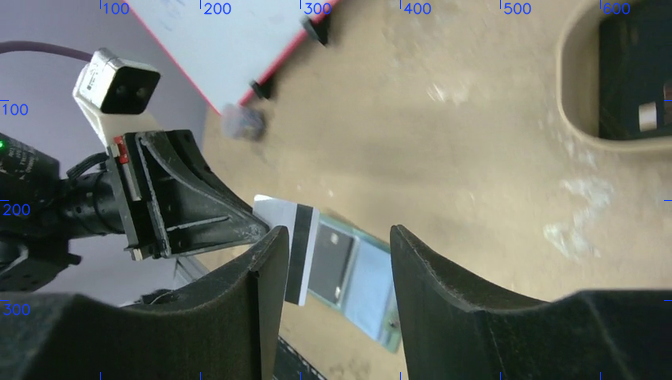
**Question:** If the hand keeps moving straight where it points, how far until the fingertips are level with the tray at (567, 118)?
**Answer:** 9.0 centimetres

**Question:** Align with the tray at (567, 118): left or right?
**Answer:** Right

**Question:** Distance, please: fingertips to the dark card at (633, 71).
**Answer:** 21.2 centimetres

